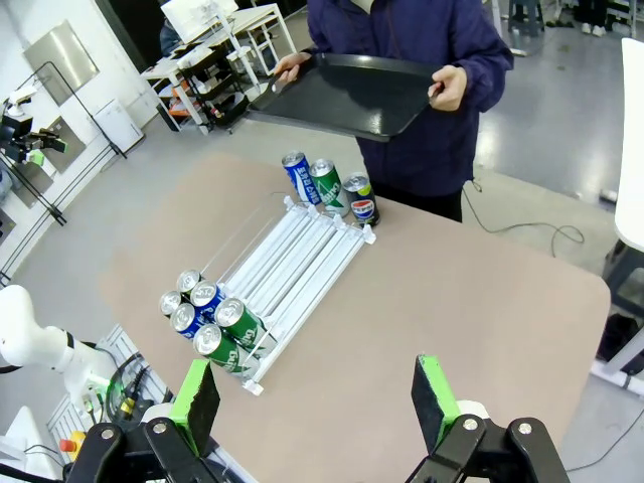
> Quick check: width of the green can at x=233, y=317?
I'd say 47 mm.
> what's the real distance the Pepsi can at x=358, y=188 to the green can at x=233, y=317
It comes to 321 mm.
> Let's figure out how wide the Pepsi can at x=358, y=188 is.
I'd estimate 47 mm.
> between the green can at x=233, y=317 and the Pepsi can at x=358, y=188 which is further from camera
I'd go with the Pepsi can.
